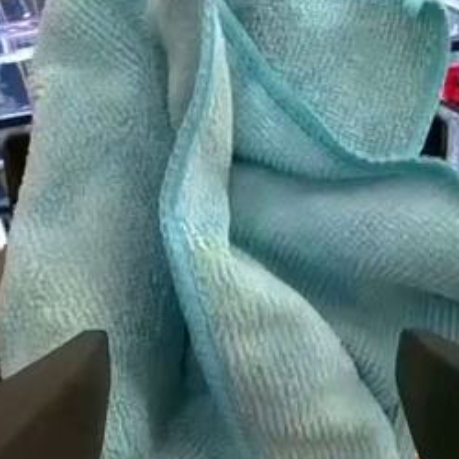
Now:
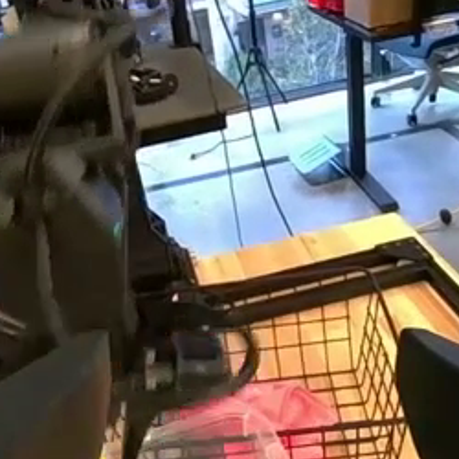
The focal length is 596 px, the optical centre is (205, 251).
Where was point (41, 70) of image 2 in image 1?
moved
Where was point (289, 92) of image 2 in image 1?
hidden
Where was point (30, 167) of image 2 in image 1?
moved
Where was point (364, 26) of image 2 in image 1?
out of view
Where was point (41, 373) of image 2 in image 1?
on the gripper
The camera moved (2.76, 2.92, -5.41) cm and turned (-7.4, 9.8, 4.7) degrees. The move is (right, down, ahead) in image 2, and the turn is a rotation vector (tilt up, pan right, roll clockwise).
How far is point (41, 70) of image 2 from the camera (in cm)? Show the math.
In image 1: it moved, so can't triangulate
Depth ≈ 31.2 cm
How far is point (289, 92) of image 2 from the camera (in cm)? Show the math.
In image 1: hidden, so can't triangulate
Depth ≈ 371.1 cm
